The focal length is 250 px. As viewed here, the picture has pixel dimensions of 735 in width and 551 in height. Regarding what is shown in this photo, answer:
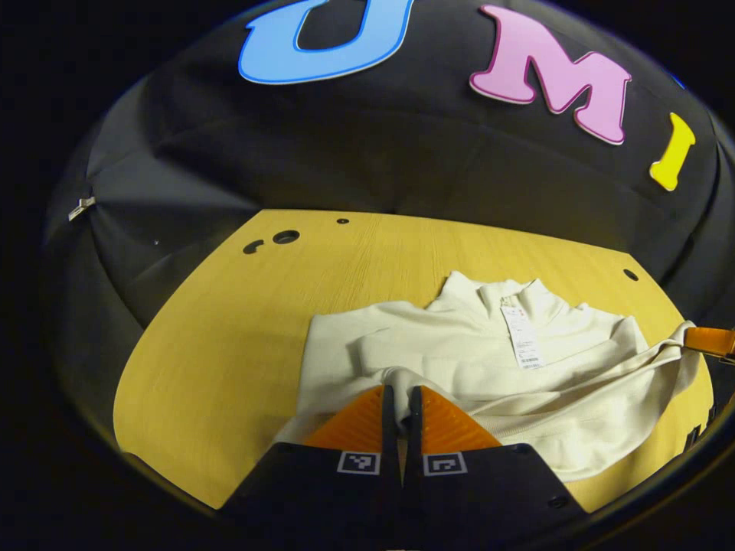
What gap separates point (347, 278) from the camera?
1.188 feet

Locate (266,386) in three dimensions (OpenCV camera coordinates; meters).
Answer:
(-0.109, 0.127, 0.216)

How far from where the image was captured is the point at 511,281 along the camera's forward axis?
33.2cm

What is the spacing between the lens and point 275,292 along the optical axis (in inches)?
13.28

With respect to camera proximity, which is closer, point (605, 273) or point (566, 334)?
point (566, 334)

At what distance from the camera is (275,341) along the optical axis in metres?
0.265

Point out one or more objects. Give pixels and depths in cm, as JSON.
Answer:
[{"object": "cream sweater", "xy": [468, 367], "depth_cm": 22.1}, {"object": "high collar", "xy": [503, 289], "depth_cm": 31.6}, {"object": "table", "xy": [238, 321], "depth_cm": 28.9}, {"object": "paper tag", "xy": [523, 336], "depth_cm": 25.1}]

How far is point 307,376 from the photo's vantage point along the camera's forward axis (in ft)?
0.725

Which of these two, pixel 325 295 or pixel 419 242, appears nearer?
pixel 325 295

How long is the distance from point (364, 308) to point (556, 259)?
1.375 ft

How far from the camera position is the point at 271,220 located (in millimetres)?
535

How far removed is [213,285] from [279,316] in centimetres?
15.7

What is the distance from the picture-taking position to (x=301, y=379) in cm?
21.9

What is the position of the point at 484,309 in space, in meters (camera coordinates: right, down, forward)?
(0.150, 0.050, 0.289)

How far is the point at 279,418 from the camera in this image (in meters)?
0.186

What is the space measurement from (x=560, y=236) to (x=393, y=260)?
1.466 ft

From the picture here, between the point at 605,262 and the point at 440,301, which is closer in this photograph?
the point at 440,301

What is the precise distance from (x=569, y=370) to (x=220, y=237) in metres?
0.773
